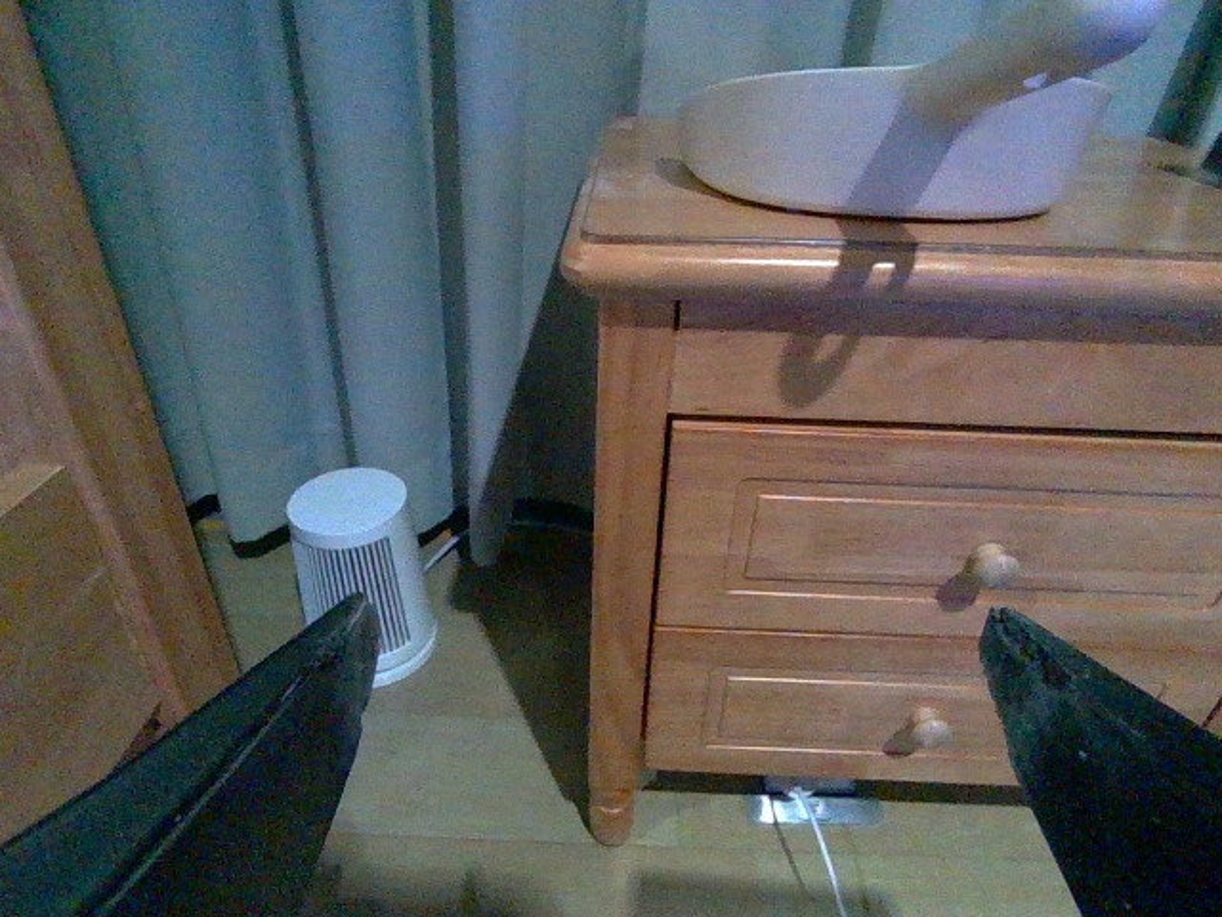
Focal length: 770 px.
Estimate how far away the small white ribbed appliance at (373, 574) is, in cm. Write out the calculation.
Real size ≈ 12.4 cm
Edge pixels: (298, 591), (423, 564)
Size in pixels = √((423 - 298)² + (591 - 564)²) = 128 px
Depth = focal length × real size / size in pixels = 770 × 12.4 / 128 = 74.6 cm
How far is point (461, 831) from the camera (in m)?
0.644
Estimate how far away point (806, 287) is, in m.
0.340
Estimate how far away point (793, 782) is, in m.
0.677
